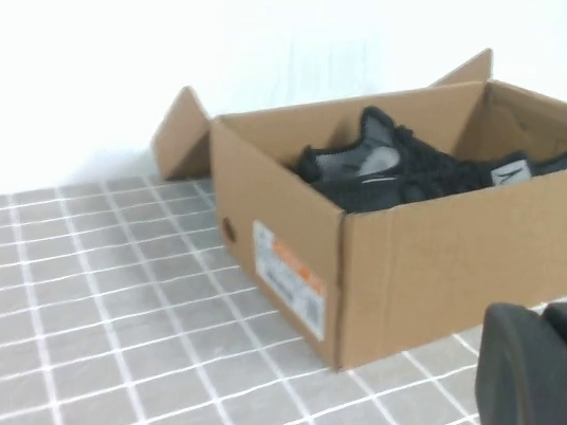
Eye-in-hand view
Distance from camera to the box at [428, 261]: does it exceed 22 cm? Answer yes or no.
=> yes
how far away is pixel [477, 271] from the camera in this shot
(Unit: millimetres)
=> 452 mm
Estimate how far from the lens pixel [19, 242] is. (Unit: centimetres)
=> 57.8 cm
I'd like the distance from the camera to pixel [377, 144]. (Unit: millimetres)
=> 580 mm
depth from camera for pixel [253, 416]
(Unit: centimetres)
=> 39.3 cm
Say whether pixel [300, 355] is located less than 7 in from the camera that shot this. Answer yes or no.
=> no
